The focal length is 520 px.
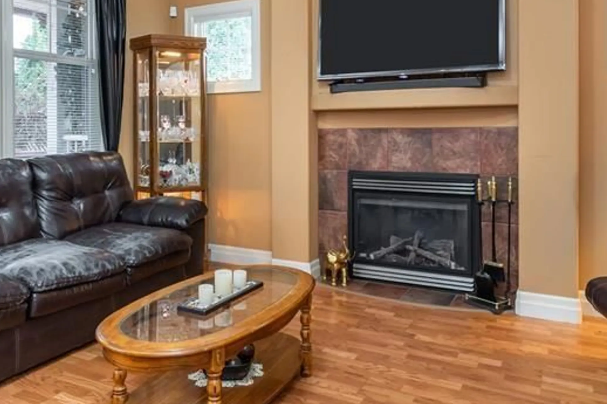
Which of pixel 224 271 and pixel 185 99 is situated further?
pixel 185 99

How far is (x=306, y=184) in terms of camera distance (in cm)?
428

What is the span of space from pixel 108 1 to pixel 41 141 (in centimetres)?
128

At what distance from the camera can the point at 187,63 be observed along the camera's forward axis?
4451 mm

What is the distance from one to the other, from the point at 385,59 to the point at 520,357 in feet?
7.07

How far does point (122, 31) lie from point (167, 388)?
3025 millimetres

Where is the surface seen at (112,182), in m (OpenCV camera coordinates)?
(-1.45, -0.16, 3.80)

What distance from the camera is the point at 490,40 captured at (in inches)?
139

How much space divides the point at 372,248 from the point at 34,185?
262cm

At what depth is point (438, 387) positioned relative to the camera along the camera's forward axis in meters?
2.62

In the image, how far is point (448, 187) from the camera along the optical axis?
400 cm

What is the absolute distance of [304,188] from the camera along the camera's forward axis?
4.29 metres

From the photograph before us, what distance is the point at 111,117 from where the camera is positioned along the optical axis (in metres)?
4.14

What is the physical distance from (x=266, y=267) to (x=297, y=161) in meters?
1.53

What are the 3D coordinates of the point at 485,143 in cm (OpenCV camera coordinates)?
(131, -45, 386)

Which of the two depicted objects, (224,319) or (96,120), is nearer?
(224,319)

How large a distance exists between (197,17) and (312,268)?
2.58 metres

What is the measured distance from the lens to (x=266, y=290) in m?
2.52

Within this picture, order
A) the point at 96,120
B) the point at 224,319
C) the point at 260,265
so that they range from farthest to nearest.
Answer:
1. the point at 96,120
2. the point at 260,265
3. the point at 224,319

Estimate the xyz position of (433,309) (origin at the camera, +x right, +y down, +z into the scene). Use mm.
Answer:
(861, 701, 3726)

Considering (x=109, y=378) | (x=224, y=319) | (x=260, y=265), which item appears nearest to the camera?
(x=224, y=319)

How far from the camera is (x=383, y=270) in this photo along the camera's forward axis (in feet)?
14.2

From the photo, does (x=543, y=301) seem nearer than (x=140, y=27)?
Yes
